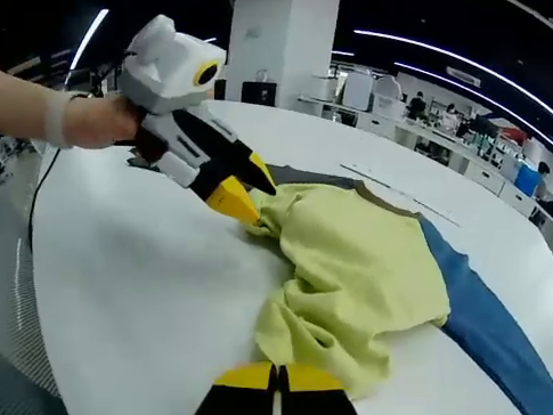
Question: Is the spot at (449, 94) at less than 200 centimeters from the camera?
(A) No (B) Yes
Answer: A

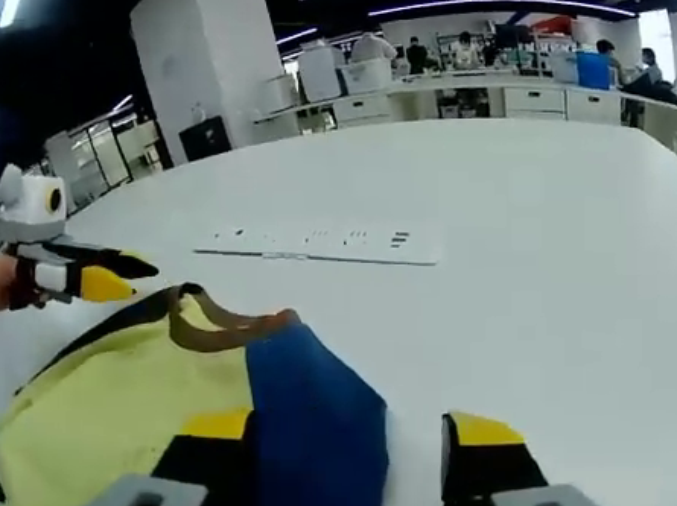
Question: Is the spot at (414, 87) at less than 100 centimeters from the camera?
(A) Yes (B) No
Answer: B

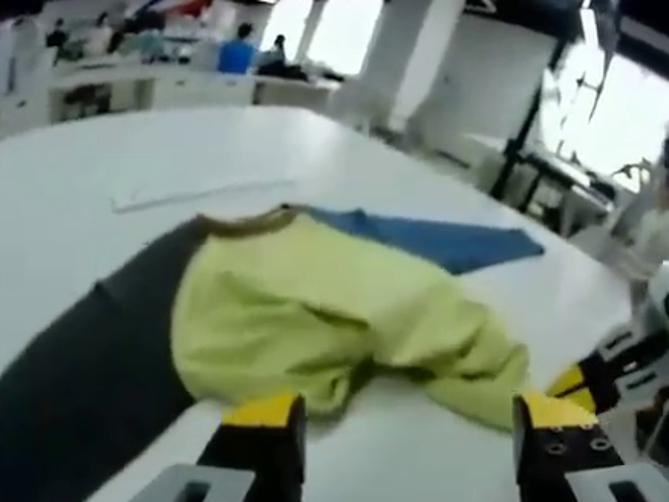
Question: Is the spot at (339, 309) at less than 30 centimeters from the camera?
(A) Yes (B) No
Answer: A

